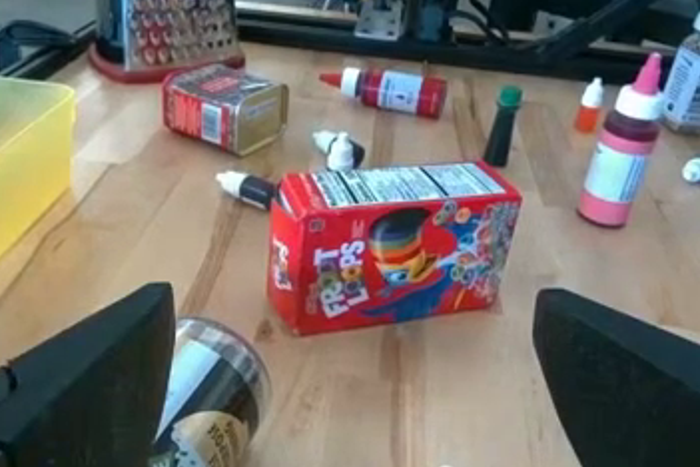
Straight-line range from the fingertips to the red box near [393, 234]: 19.1 centimetres.
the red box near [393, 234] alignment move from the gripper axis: Right 3.3 centimetres / down 6.0 centimetres.
